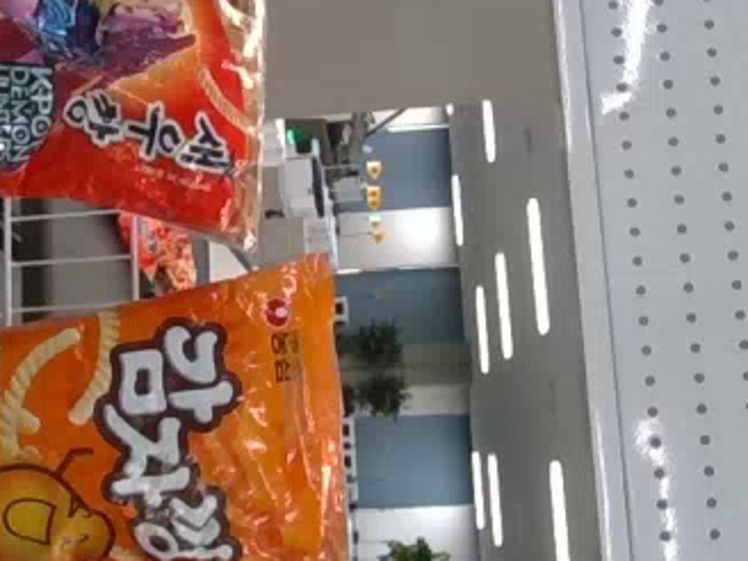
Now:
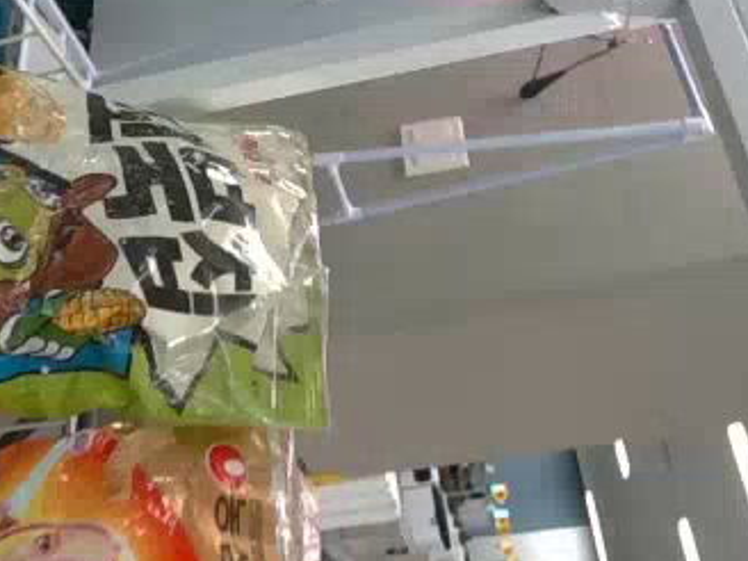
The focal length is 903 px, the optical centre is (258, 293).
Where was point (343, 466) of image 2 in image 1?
hidden
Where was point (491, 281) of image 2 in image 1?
out of view
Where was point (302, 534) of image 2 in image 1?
[263, 26]
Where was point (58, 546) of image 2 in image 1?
out of view
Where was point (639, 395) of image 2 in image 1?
[503, 61]
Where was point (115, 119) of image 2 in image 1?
out of view
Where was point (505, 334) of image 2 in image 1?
out of view
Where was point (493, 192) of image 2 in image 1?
out of view
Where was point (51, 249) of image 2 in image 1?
out of view
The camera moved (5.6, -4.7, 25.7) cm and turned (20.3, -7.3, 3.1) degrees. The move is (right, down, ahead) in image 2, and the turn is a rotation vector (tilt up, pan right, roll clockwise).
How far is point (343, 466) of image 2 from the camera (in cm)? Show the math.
In image 1: hidden, so can't triangulate
Estimated depth ≈ 216.8 cm
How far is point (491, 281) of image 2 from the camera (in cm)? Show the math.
In image 1: out of view, so can't triangulate
Estimated depth ≈ 153.8 cm
